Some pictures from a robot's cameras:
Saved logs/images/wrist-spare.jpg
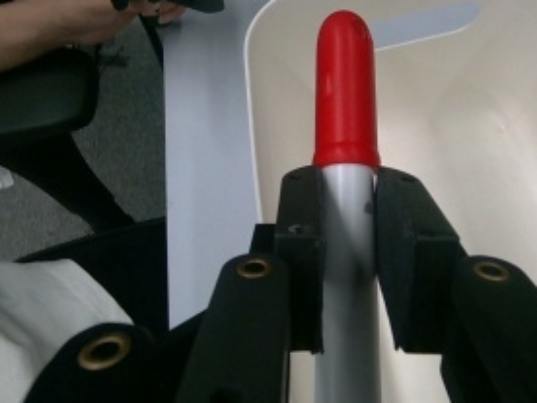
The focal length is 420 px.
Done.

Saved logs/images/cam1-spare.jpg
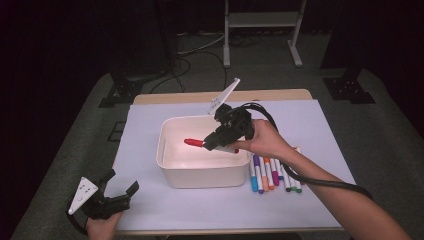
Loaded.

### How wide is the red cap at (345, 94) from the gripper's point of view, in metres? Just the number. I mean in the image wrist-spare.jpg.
0.018

